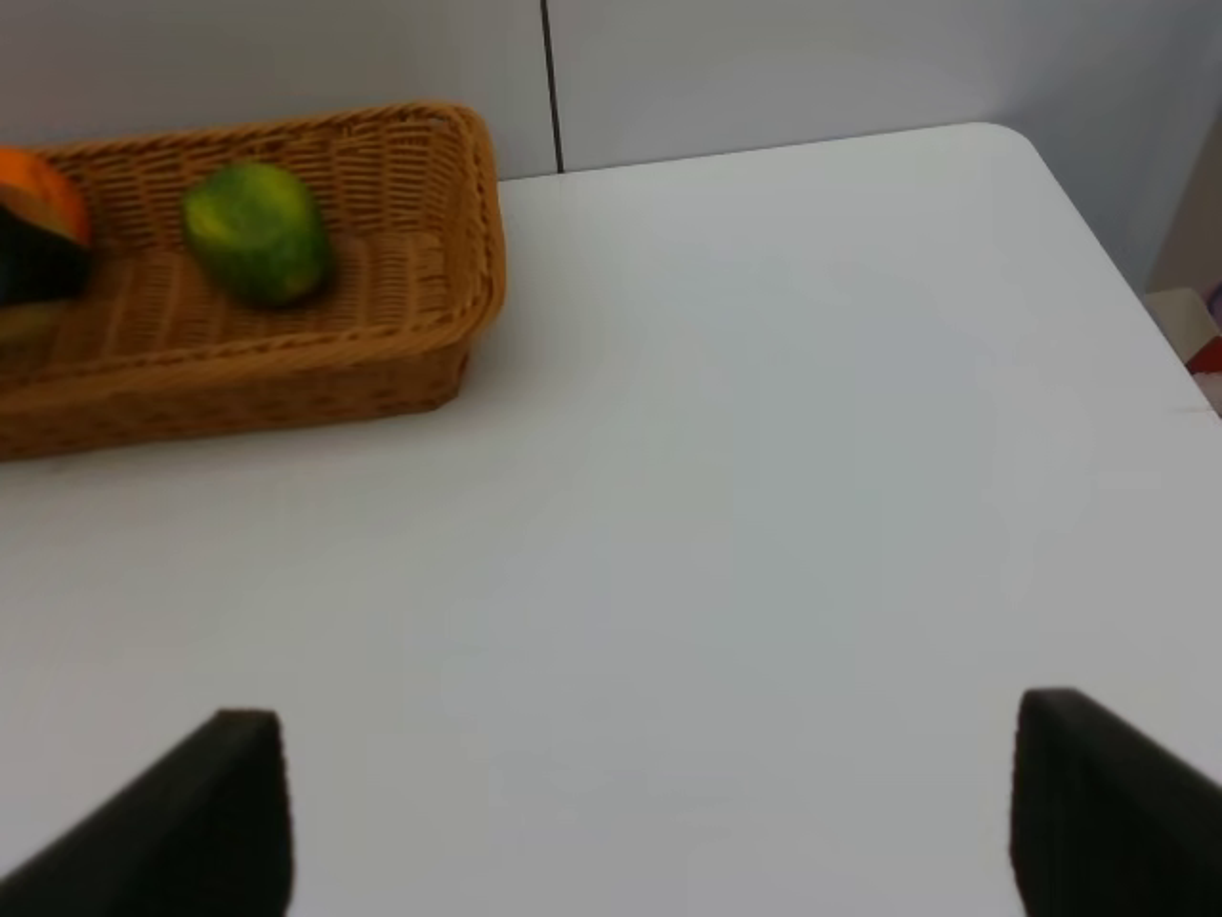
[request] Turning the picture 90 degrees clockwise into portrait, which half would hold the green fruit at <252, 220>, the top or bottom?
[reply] top
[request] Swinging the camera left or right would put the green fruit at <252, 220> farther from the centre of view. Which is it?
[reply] right
